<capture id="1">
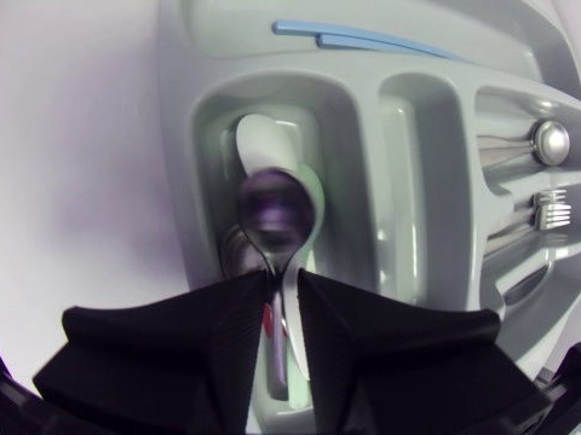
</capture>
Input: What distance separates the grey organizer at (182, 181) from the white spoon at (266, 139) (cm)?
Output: 3.7cm
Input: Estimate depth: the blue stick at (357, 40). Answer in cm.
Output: 12.0cm
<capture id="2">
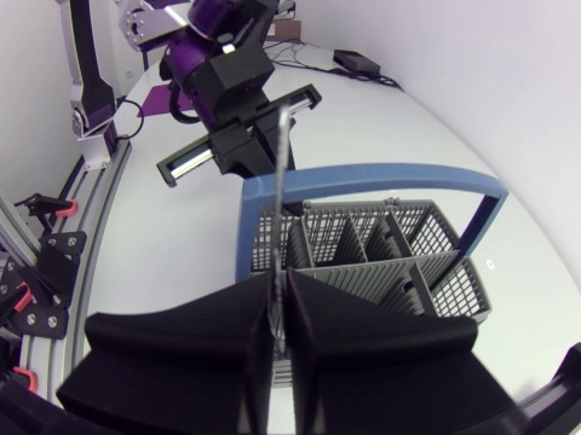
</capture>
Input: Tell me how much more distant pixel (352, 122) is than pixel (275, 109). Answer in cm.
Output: 44.5cm
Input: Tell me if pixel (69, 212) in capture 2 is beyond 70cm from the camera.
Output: No
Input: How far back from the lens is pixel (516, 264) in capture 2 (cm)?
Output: 37.8cm
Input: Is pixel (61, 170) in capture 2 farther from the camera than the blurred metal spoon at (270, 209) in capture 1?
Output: Yes
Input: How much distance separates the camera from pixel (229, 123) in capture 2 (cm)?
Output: 20.7cm
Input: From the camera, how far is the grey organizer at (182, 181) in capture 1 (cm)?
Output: 8.6cm
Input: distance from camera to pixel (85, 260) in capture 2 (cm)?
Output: 28.9cm
